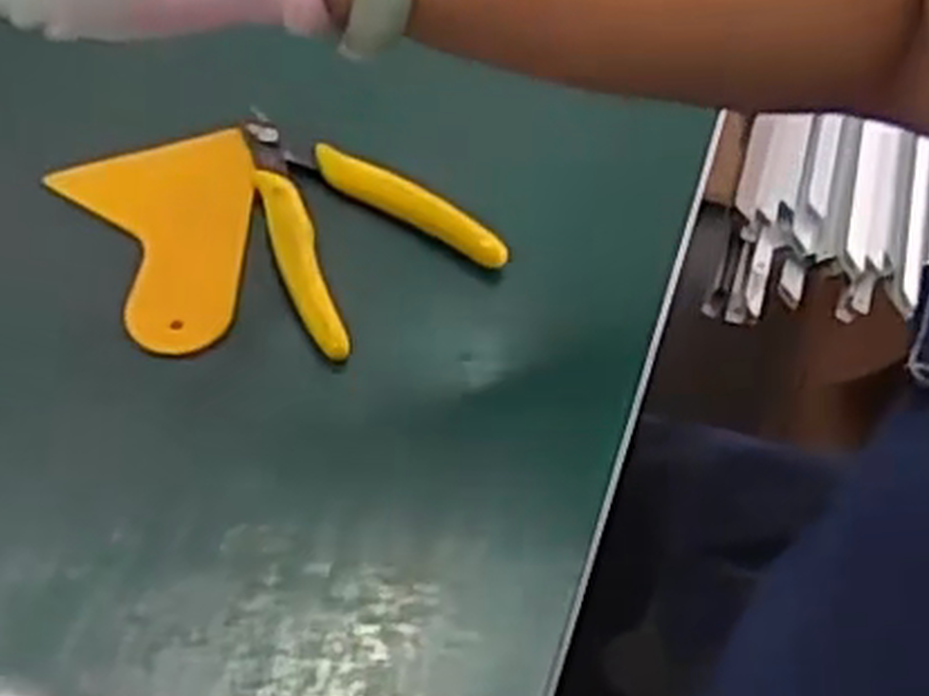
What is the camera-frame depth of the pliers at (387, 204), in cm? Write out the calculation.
Edge pixels: (245, 124), (507, 265)
Real size across the line of sight: about 11.4 cm
Size in pixels = sqrt((507 - 245)^2 + (265 - 124)^2) = 298 px
Focal length: about 1270 px
Distance from the camera = focal length * real size / size in pixels = 1270 * 11.4 / 298 = 48.6 cm
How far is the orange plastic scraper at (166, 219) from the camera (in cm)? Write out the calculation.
Edge pixels: (161, 144), (161, 357)
Real size across the line of sight: about 8.0 cm
Size in pixels = 357 - 144 = 213 px
Distance from the camera = focal length * real size / size in pixels = 1270 * 8.0 / 213 = 47.7 cm
